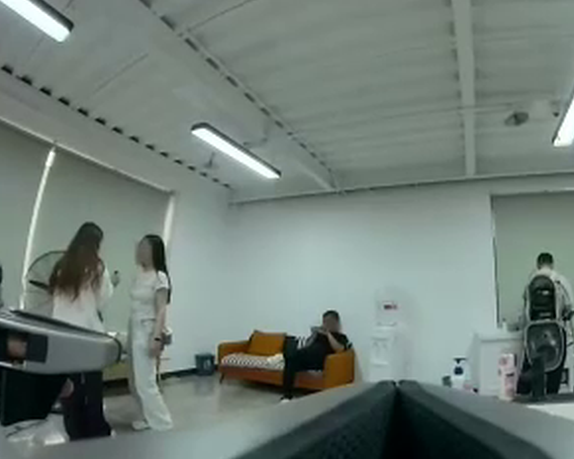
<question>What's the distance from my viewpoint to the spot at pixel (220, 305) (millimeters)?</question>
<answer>4846 mm</answer>
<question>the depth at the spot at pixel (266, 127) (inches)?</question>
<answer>116.2 in</answer>
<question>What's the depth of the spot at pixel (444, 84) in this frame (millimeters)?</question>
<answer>2007 mm</answer>
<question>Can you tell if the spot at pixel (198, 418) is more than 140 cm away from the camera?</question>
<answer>Yes</answer>
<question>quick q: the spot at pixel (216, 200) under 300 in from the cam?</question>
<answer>Yes</answer>
